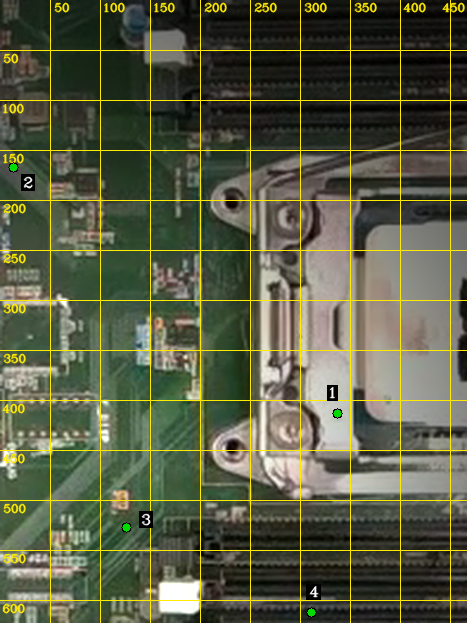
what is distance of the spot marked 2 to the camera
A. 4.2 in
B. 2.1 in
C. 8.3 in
C
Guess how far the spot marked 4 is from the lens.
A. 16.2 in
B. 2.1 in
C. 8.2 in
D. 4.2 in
C
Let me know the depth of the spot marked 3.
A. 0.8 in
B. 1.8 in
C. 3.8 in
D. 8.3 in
D
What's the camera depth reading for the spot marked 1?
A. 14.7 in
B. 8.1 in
B
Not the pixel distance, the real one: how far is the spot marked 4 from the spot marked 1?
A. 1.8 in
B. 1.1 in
A
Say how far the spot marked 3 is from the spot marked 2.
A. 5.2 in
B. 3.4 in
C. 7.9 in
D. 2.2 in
B
